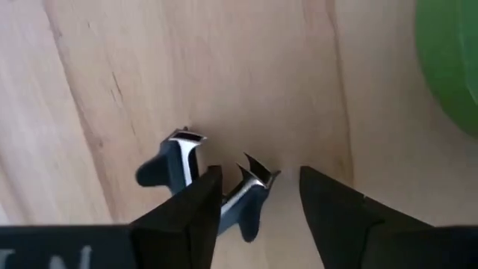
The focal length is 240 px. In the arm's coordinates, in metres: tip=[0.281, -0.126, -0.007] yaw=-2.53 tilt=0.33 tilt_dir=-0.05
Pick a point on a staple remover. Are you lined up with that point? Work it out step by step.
Staple remover: pixel (250, 198)
Spot straight below the gripper: (263, 178)
Offset right in the picture ≈ -0.005 m
Offset up in the picture ≈ -0.007 m
Picture right, in the arm's axes = (cos(yaw), sin(yaw)) = (cos(-2.53), sin(-2.53)) = (-0.819, -0.574)
Picture up, in the arm's axes = (-sin(yaw), cos(yaw)) = (0.574, -0.819)
Move = offset right * picture right + offset up * picture up = -0.005 * (-0.819, -0.574) + (-0.007) * (0.574, -0.819) = (0.000, 0.009) m
Goal = tip + move = (0.281, -0.126) + (0.000, 0.009) = (0.281, -0.117) m
Distance to move = sqrt(0.000^2 + 0.009^2) = 0.009 m
Lined up (within 0.02 m)? 0.009 < 0.02, so yes
